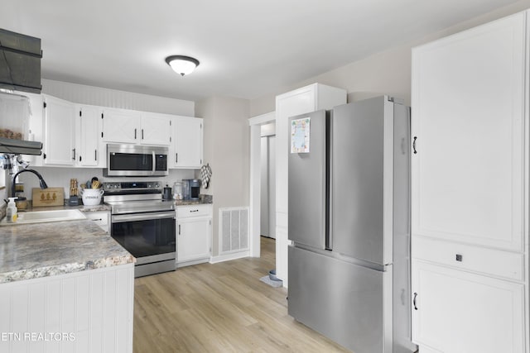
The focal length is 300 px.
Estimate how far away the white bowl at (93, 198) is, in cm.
370.9
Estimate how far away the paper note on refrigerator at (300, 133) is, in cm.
260.9
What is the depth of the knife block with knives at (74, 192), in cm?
387.5
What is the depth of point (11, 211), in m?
2.37
